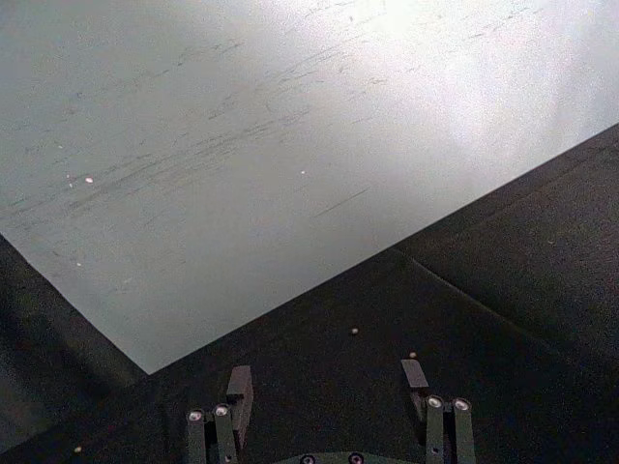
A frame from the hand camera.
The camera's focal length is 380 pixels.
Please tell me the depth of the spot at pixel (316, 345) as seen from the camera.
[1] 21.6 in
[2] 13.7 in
2
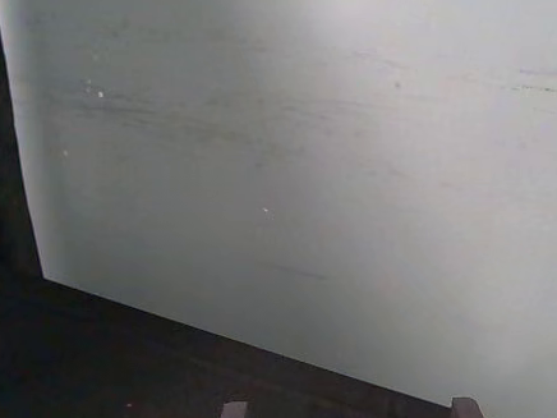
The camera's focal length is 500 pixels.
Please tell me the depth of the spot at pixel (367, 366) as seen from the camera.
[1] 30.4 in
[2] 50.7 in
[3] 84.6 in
1
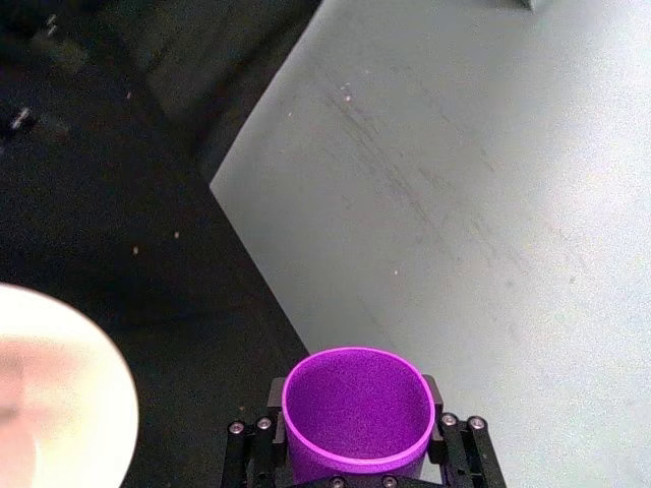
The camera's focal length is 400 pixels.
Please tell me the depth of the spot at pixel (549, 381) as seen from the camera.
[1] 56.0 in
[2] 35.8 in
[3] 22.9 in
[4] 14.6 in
3
